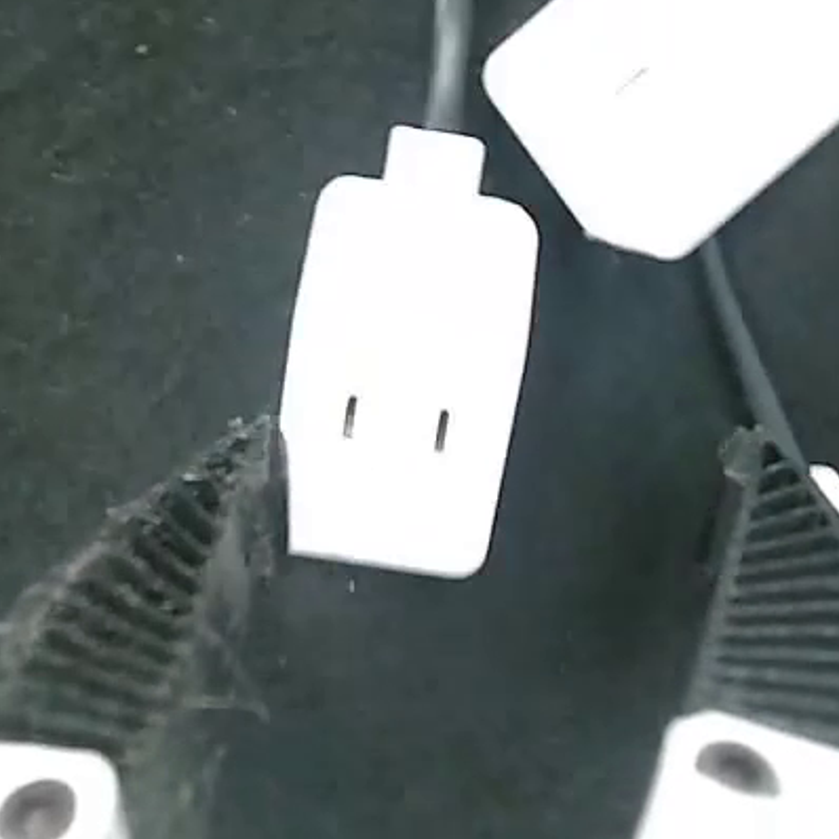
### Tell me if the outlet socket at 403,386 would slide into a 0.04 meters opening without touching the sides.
yes

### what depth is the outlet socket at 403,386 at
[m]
0.121 meters

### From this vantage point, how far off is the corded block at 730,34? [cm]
10.8 centimeters

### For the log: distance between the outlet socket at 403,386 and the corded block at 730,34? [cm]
5.6 centimeters

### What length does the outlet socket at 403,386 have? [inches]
2.2 inches

